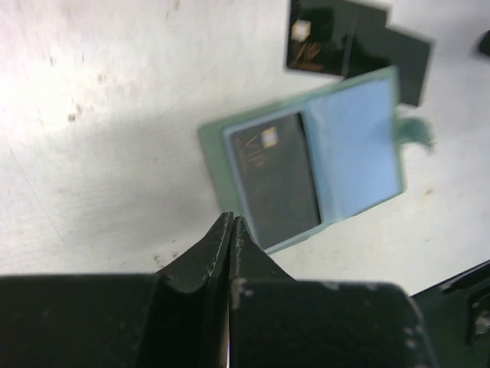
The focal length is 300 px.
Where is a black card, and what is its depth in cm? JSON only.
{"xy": [269, 149], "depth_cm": 19.6}
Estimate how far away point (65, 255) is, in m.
0.173
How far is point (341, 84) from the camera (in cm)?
21.6
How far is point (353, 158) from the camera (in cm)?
22.2
